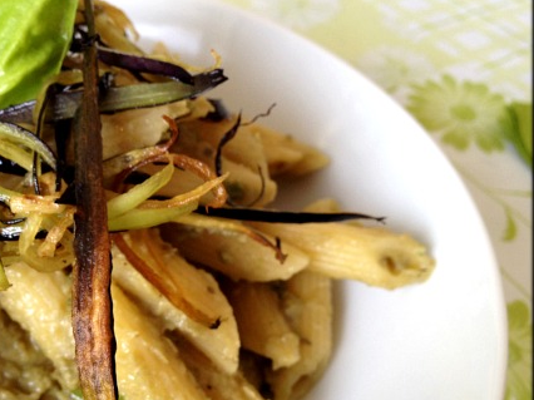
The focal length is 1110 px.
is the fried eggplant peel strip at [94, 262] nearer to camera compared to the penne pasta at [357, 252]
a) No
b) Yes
b
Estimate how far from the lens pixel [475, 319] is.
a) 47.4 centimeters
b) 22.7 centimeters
b
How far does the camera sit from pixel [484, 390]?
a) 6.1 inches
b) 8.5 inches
b
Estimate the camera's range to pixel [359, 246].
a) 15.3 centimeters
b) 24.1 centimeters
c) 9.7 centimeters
b
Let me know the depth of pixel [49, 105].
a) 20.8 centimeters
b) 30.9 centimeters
a
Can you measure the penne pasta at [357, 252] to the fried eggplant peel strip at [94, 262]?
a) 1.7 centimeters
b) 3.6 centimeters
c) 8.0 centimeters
c
